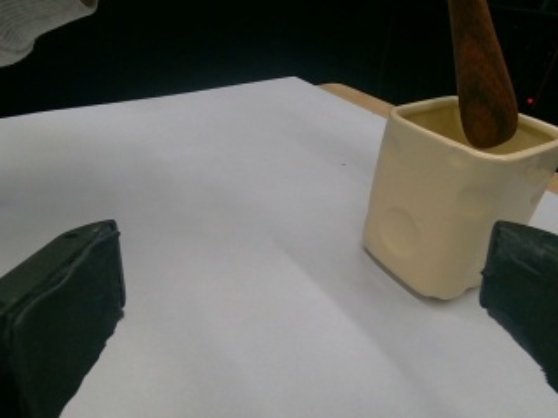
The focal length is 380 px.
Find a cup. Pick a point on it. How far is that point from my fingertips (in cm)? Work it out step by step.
Where the fingertips would meet: at (299, 230), depth ≈ 11.2 cm
Cup: at (450, 187), depth ≈ 20.3 cm
Forward = object depth - fingertip depth = 20.3 - 11.2 = 9.1 cm
Right of the fingertips ≈ 8.9 cm
Down from the fingertips ≈ -1.8 cm
Total distance = sqrt(forward^2 + right^2 + down^2) = sqrt(9.1^2 + 8.9^2 + (-1.8)^2) = 12.9 cm
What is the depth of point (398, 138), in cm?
22.5
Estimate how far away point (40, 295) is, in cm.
6.1
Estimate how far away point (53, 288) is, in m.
0.064
